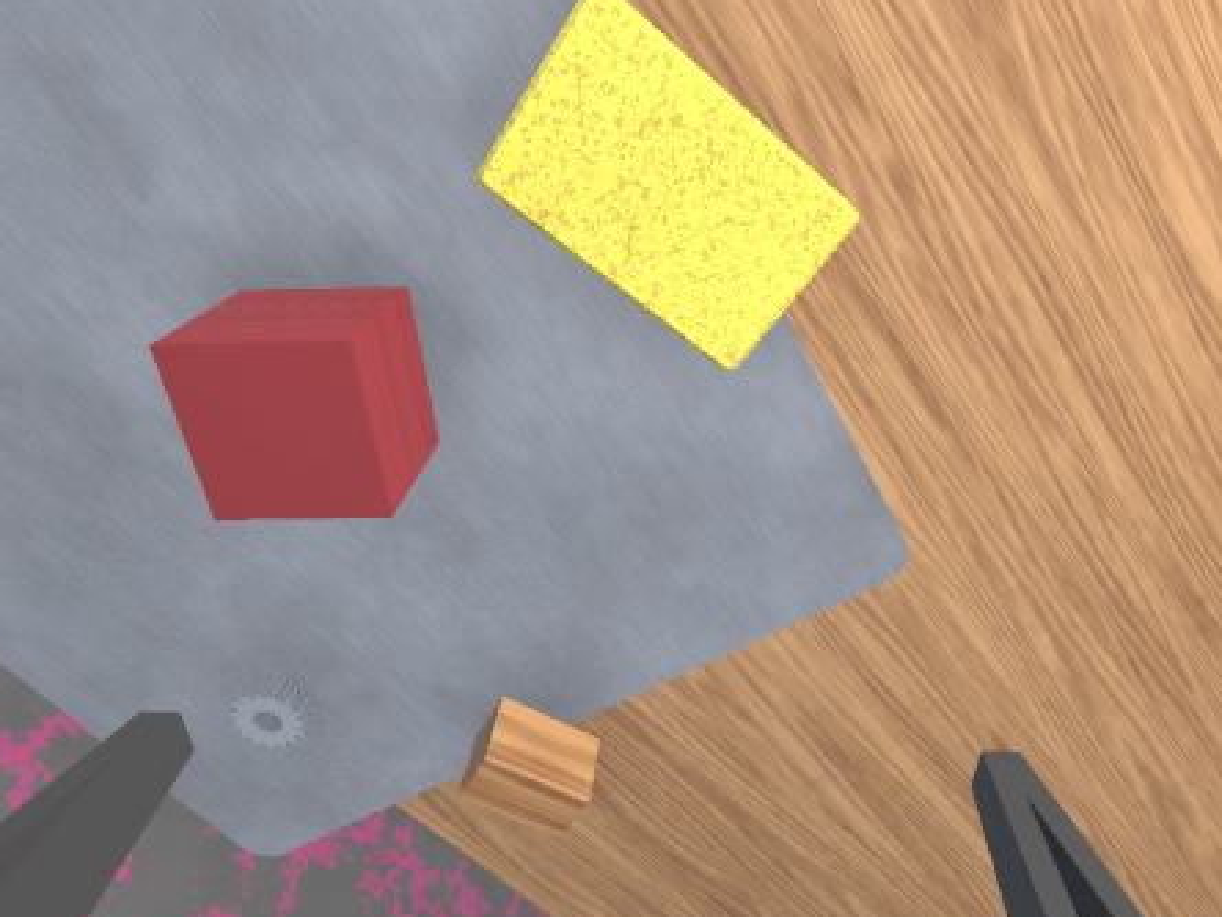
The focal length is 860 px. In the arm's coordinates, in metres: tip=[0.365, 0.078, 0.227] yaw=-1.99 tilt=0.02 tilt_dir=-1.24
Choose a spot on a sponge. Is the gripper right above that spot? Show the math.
Sponge: pixel (664, 180)
Going straight down, the gripper lands at: (671, 233)
Gap right in the image ≈ -0.002 m
Gap up in the image ≈ 0.015 m
Image right, in the arm's axes = (cos(yaw), sin(yaw)) = (cos(-1.99), sin(-1.99)) = (-0.407, -0.913)
Image up, in the arm's axes = (-sin(yaw), cos(yaw)) = (0.913, -0.407)
Move = gap right × image right + gap up × image up = -0.002 × (-0.407, -0.913) + 0.015 × (0.913, -0.407) = (0.015, -0.004) m
New position = tip + move = (0.365, 0.078) + (0.015, -0.004) = (0.380, 0.074) m
Length of the move = √(0.015² + (-0.004)²) = 0.016 m
Lined up (within 0.02 m)? 0.016 < 0.02, so yes
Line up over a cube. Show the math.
Cube: pixel (301, 403)
Going straight down, the gripper lands at: (671, 233)
Gap right in the image ≈ -0.115 m
Gap up in the image ≈ -0.050 m
Image right, in the arm's axes = (cos(yaw), sin(yaw)) = (cos(-1.99), sin(-1.99)) = (-0.407, -0.913)
Image up, in the arm's axes = (-sin(yaw), cos(yaw)) = (0.913, -0.407)
Move = gap right × image right + gap up × image up = -0.115 × (-0.407, -0.913) + (-0.050) × (0.913, -0.407) = (0.001, 0.125) m
New position = tip + move = (0.365, 0.078) + (0.001, 0.125) = (0.366, 0.203) m
Length of the move = √(0.001² + 0.125²) = 0.125 m
Lined up to begin with (within 0.02 m)? 0.125 ≥ 0.02, so no
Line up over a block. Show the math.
Block: pixel (529, 769)
Going straight down, the gripper lands at: (671, 233)
Gap right in the image ≈ -0.059 m
Gap up in the image ≈ -0.233 m
Image right, in the arm's axes = (cos(yaw), sin(yaw)) = (cos(-1.99), sin(-1.99)) = (-0.407, -0.913)
Image up, in the arm's axes = (-sin(yaw), cos(yaw)) = (0.913, -0.407)
Move = gap right × image right + gap up × image up = -0.059 × (-0.407, -0.913) + (-0.233) × (0.913, -0.407) = (-0.189, 0.149) m
New position = tip + move = (0.365, 0.078) + (-0.189, 0.149) = (0.176, 0.227) m
Length of the move = √((-0.189)² + 0.149²) = 0.241 m
Lined up to begin with (within 0.02 m)? 0.241 ≥ 0.02, so no
